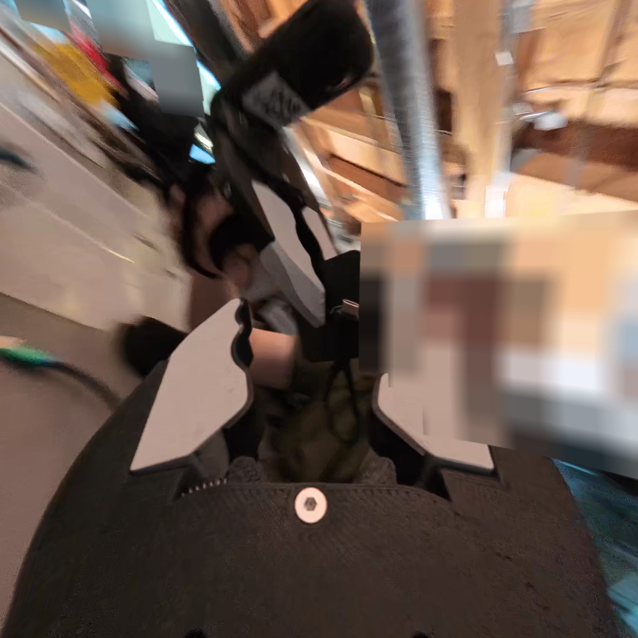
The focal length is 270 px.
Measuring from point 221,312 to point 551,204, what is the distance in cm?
367.0

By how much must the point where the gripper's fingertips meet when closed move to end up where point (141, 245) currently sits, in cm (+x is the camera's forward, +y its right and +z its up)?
(48.1, -41.5, 16.3)

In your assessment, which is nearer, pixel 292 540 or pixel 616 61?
pixel 292 540

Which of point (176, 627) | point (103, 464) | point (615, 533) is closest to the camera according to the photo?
point (176, 627)

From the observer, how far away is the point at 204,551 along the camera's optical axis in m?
0.044

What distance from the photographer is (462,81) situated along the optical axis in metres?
2.131

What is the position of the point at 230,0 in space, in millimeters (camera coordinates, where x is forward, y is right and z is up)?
(4090, -1358, 4871)

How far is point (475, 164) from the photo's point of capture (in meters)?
2.671

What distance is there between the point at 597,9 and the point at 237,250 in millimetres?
2940

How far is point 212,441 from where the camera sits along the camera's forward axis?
0.065 meters

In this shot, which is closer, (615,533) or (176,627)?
(176,627)

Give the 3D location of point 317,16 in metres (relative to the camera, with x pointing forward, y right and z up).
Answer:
(0.134, -0.001, 0.151)

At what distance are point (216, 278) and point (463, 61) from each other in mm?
2868

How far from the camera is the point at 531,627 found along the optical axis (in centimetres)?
3.7

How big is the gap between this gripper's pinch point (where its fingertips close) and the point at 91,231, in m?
0.481

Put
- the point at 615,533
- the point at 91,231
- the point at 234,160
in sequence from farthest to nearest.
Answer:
the point at 615,533 → the point at 91,231 → the point at 234,160

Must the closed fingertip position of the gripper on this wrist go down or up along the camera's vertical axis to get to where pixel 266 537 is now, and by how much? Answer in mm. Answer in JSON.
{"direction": "down", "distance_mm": 47}

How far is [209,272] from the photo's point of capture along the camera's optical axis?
22.3 centimetres

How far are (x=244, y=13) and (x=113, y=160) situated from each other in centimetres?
517.6

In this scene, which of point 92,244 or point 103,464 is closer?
point 103,464

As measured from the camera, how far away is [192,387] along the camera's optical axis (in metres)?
0.079

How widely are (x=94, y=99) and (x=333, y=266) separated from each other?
6.695ft

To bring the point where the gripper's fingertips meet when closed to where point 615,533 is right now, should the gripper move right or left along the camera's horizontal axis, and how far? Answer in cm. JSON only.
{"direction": "right", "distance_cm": 361.4}

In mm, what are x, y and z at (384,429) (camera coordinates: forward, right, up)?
(68, 17, -28)

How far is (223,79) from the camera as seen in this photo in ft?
0.563

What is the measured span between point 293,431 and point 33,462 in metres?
0.360

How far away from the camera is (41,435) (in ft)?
0.666
